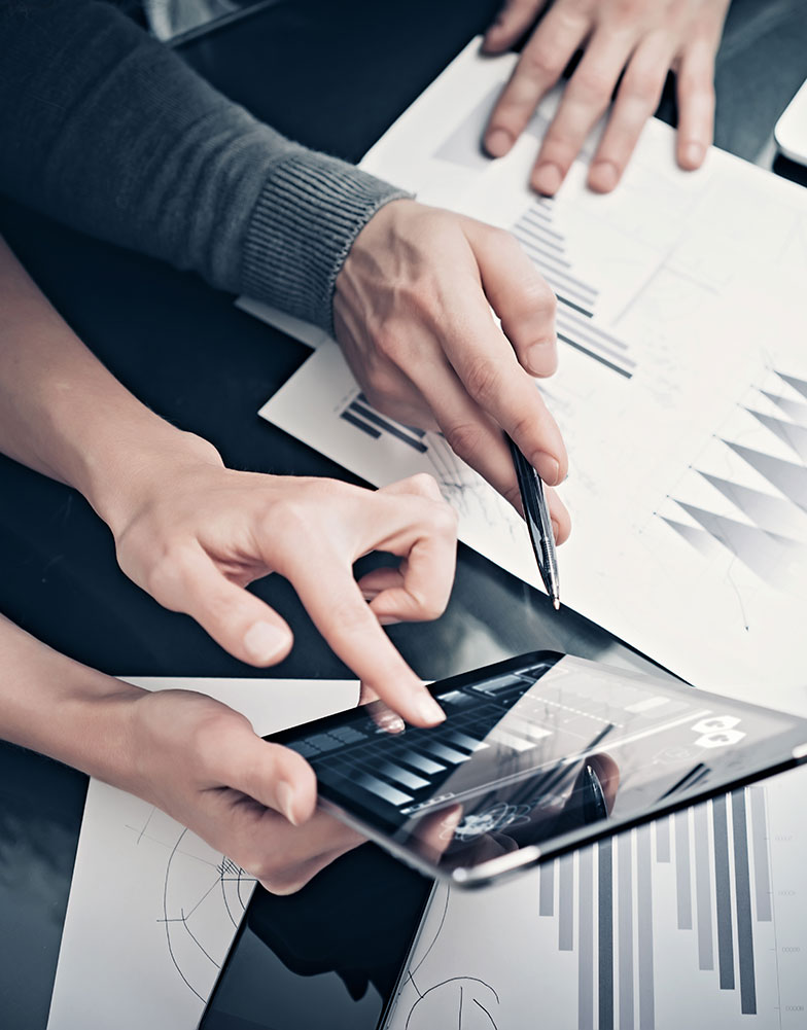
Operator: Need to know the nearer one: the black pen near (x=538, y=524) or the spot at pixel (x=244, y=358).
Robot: The black pen near (x=538, y=524), I think.
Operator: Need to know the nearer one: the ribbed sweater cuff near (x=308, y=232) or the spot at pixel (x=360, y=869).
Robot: The spot at pixel (x=360, y=869), I think.
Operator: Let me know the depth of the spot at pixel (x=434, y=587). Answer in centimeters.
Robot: 58.7 centimeters or so.
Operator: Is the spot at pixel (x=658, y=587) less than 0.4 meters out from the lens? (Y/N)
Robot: N
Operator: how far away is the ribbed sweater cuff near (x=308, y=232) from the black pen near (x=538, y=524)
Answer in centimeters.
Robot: 20.5 centimeters or so.
